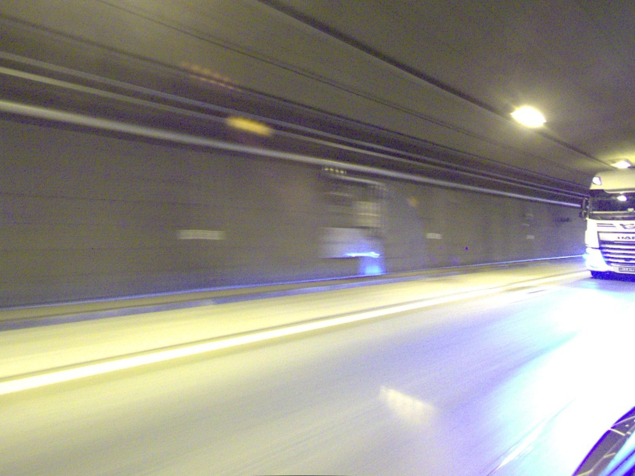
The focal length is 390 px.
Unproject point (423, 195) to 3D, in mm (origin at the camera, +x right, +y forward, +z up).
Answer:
(4184, 15702, 1618)

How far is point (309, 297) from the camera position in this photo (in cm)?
925

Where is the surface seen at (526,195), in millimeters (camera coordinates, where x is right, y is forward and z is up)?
(11339, 21771, 2208)

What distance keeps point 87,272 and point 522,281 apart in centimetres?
1221

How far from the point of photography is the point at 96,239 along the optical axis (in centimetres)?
767

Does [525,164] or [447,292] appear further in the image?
[525,164]

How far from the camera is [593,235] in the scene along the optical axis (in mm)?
14368

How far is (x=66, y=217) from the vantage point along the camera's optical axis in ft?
24.1

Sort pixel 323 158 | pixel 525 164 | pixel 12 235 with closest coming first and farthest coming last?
1. pixel 12 235
2. pixel 323 158
3. pixel 525 164

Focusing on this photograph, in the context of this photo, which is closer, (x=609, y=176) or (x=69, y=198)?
(x=69, y=198)

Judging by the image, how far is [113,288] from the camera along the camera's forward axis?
7866 millimetres

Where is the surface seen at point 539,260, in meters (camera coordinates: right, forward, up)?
(11.83, 21.47, -1.15)

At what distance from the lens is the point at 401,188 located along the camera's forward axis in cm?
1466

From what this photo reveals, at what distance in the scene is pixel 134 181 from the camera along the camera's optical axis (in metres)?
8.23

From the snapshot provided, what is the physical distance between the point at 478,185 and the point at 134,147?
14.7m

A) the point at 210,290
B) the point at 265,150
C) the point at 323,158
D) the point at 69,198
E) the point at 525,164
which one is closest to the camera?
the point at 69,198

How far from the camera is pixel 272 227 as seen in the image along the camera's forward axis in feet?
35.0

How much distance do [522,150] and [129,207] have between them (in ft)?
49.1

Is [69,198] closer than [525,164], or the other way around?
[69,198]

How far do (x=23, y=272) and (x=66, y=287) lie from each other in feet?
2.44

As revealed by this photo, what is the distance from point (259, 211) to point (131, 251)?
133 inches

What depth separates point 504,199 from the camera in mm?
20519

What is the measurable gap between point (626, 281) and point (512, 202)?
8532 millimetres
